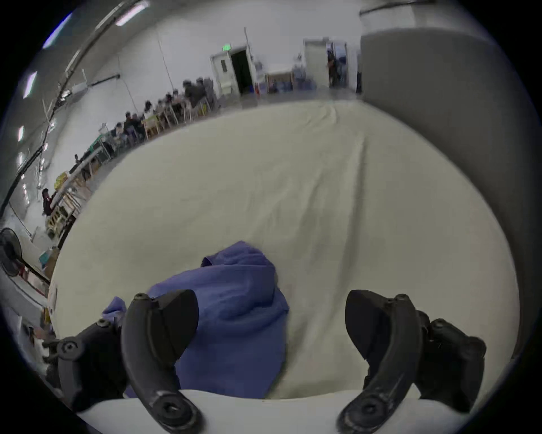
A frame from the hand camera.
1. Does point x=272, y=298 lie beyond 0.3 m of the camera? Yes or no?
no
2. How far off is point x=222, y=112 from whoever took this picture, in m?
around 3.638 m
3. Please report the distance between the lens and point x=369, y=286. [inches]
around 6.3 in
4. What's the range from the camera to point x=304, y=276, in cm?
around 18.7 cm
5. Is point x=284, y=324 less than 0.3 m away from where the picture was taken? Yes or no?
yes
